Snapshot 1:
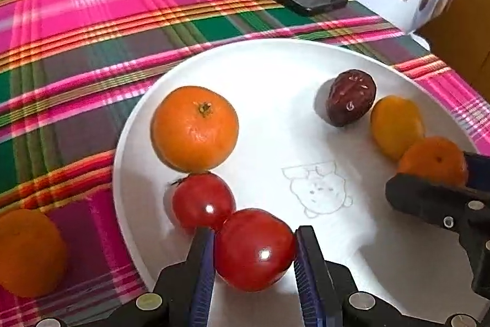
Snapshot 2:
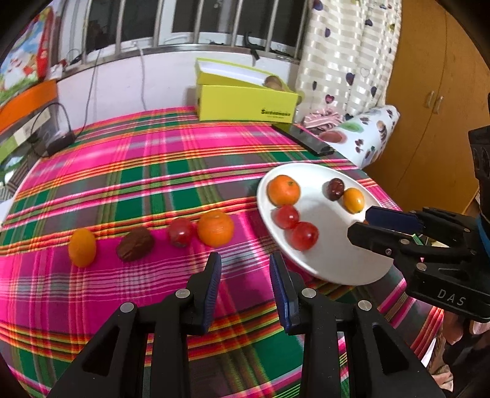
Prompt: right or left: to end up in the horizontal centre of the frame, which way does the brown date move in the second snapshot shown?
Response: left

